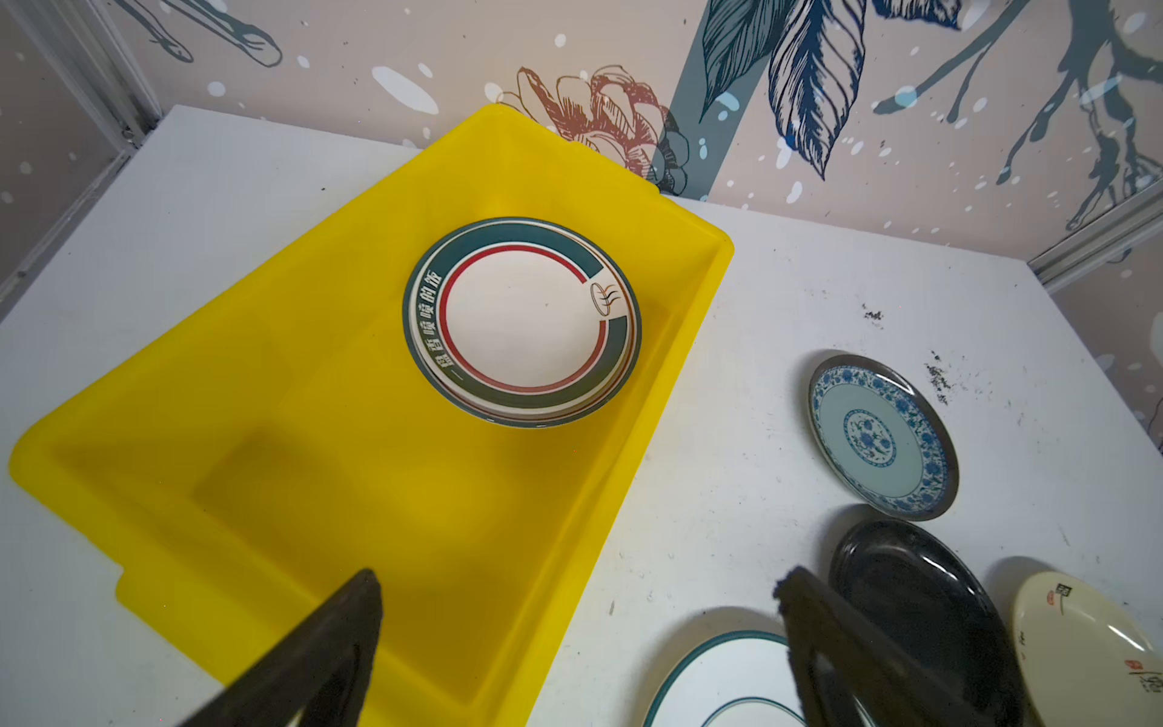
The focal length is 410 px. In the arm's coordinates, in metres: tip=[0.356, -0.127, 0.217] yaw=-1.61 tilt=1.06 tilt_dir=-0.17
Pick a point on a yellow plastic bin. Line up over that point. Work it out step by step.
Yellow plastic bin: pixel (352, 480)
Where the gripper would land: (505, 618)
Offset right in the image ~ -0.111 m
Offset up in the image ~ 0.076 m
Image right, in the arm's axes = (cos(yaw), sin(yaw)) = (cos(-1.61), sin(-1.61)) = (-0.039, -0.999)
Image up, in the arm's axes = (-sin(yaw), cos(yaw)) = (0.999, -0.039)
Move = offset right * image right + offset up * image up = -0.111 * (-0.039, -0.999) + 0.076 * (0.999, -0.039) = (0.080, 0.108) m
New position = tip + move = (0.356, -0.127) + (0.080, 0.108) = (0.436, -0.019) m
Distance to move = sqrt(0.080**2 + 0.108**2) = 0.134 m
Lined up to begin with (within 0.02 m)? 0.134 >= 0.02, so no
